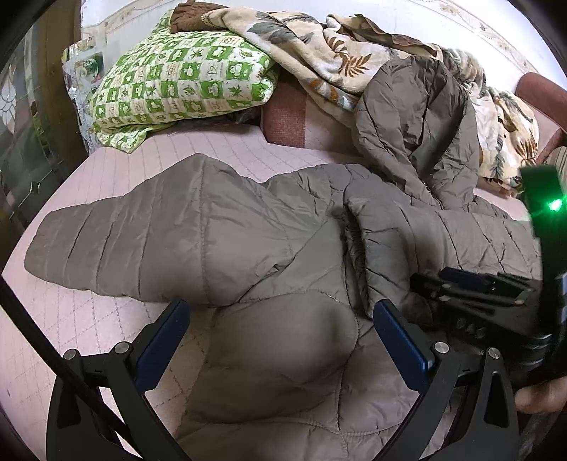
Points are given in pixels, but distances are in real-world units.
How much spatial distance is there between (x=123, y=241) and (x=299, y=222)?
0.19 meters

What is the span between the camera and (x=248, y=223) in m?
0.19

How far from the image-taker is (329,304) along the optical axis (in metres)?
0.16

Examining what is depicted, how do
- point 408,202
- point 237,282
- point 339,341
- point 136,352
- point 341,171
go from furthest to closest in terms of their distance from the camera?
point 341,171
point 408,202
point 237,282
point 339,341
point 136,352

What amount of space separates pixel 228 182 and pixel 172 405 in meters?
0.22

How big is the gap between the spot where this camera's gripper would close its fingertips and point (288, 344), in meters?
0.04

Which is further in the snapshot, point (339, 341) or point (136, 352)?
point (339, 341)

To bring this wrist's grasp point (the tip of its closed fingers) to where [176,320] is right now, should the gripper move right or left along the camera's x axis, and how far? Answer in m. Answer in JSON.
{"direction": "left", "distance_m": 0.052}

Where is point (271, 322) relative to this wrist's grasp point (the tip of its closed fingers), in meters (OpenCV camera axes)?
(-0.008, 0.026, 0.017)

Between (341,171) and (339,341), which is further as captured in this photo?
(341,171)

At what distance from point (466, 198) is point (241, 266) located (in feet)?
1.21

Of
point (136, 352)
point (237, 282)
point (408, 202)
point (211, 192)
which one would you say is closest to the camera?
point (136, 352)

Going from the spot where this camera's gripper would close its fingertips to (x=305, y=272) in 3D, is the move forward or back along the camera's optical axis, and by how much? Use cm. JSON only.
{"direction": "forward", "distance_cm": 4.5}

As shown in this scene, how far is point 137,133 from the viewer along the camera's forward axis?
40.1cm

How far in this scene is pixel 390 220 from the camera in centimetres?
17.6

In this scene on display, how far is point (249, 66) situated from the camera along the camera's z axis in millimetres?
280

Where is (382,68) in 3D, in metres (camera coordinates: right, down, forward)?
(0.165, -0.279, 0.253)

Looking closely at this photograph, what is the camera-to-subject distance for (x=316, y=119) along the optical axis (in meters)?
0.40

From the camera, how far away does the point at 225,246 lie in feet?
0.57

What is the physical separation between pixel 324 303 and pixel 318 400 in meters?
0.07

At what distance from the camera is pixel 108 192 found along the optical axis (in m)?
0.30

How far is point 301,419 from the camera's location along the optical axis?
10.0 centimetres

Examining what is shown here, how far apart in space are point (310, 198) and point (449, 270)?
17.7 centimetres

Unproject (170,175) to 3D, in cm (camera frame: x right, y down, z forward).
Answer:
(-13.6, -7.5, 23.3)

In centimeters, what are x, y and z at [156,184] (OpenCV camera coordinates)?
(-16.1, -6.7, 23.8)

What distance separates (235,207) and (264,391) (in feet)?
0.50
